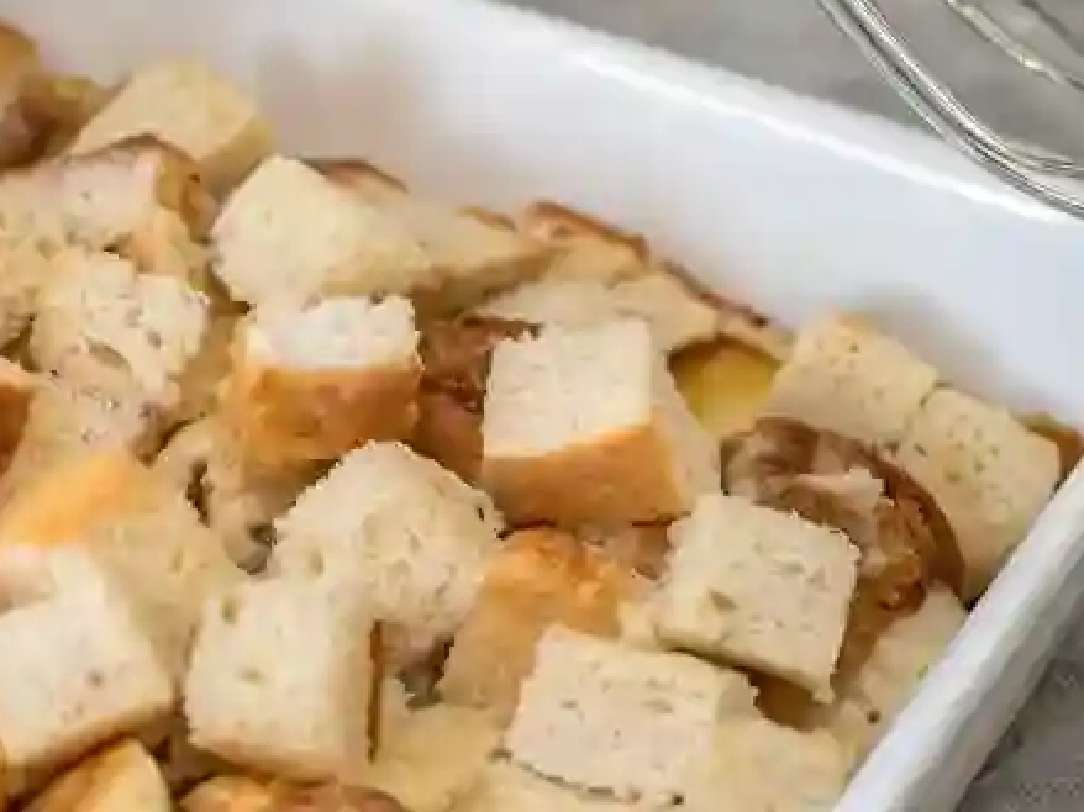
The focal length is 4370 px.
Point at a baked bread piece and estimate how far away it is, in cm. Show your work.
Position in the image: (591, 430)
Endpoints: (487, 391), (719, 480)
Apparent size = √((719 − 487)² + (480 − 391)²) = 248 px
Actual size ≈ 3.8 cm
Depth = focal length × actual size ÷ apparent size = 4370 × 3.8 ÷ 248 = 67.0 cm
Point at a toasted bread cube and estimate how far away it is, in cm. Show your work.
Position in the image: (114, 541)
Endpoints: (1, 514), (240, 576)
Apparent size = √((240 − 1)² + (576 − 514)²) = 247 px
Actual size ≈ 3.7 cm
Depth = focal length × actual size ÷ apparent size = 4370 × 3.7 ÷ 247 = 65.5 cm
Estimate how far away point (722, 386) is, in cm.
72.1
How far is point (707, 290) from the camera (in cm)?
73.8
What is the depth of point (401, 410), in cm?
67.7
